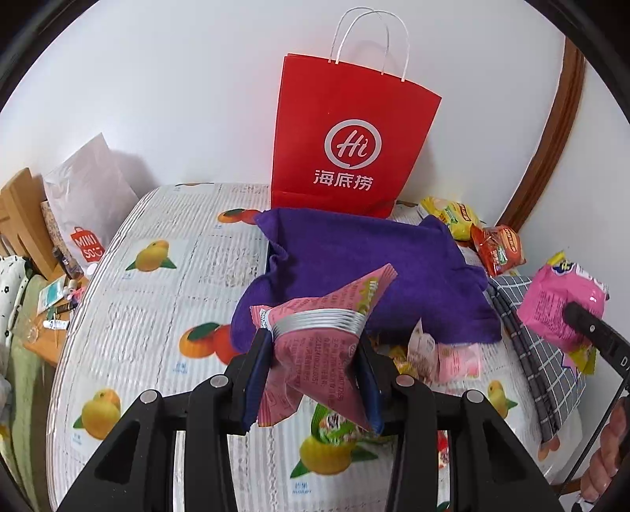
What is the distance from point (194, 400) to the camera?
2.44 inches

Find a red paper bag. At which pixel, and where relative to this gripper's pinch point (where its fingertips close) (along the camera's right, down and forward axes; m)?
(350, 145), offset (0.058, -0.221, 0.183)

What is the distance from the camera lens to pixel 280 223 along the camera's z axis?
362 millimetres

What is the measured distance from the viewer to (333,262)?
353 millimetres

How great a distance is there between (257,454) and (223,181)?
0.49 metres

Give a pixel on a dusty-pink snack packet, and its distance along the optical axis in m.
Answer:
[323, 338], 0.092 m

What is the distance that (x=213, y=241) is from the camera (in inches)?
13.76

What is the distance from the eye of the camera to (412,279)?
356 millimetres

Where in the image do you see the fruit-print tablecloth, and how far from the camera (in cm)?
(157, 322), 24.5 cm

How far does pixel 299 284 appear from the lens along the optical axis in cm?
31.6

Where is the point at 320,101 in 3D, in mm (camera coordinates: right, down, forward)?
(12, -225, 257)

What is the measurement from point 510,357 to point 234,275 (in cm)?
45.0

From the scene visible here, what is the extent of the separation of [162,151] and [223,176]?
0.502 feet

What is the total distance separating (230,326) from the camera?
26.1 centimetres

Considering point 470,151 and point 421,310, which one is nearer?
point 421,310

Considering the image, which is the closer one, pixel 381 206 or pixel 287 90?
pixel 287 90

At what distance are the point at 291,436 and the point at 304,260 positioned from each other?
232 millimetres

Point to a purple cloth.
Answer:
(373, 265)

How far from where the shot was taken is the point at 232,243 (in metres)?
0.35

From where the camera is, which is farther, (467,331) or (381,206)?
(381,206)

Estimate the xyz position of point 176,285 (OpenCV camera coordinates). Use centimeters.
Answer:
(-17.7, 1.6, 28.3)
